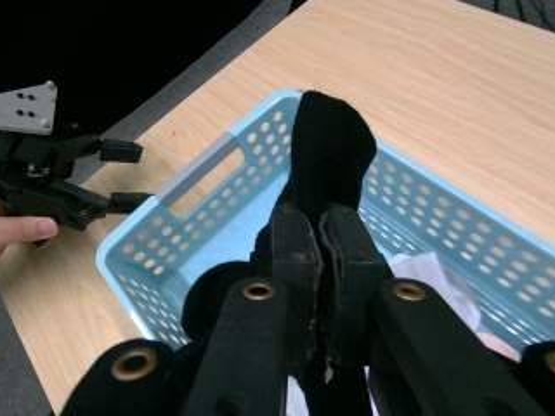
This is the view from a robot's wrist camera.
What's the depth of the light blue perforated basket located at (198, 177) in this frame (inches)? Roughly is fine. Maybe 12 in.
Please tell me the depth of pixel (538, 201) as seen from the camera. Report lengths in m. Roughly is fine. 0.31 m.
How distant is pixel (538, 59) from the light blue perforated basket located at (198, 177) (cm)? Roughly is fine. About 36 cm.
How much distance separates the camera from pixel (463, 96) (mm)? That's 378 mm.
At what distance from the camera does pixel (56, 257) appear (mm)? Its depth is about 392 mm.
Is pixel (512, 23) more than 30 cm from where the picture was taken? Yes
